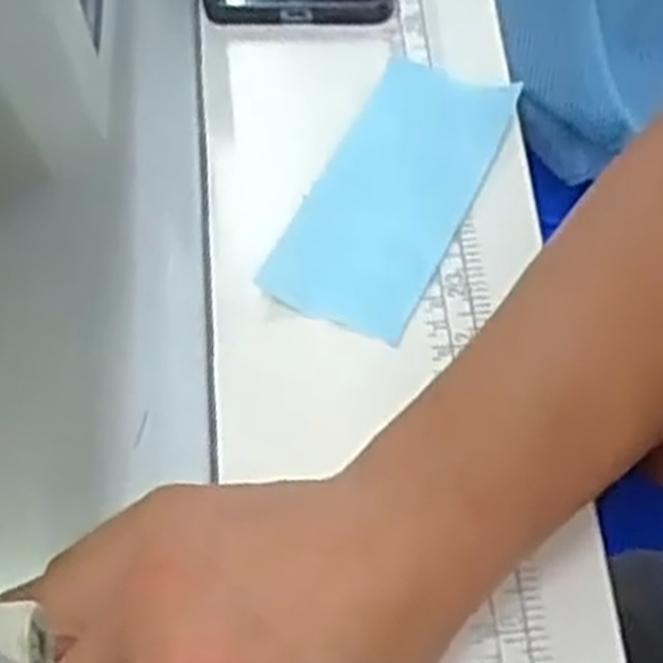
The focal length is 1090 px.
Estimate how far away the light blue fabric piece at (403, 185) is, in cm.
40.3
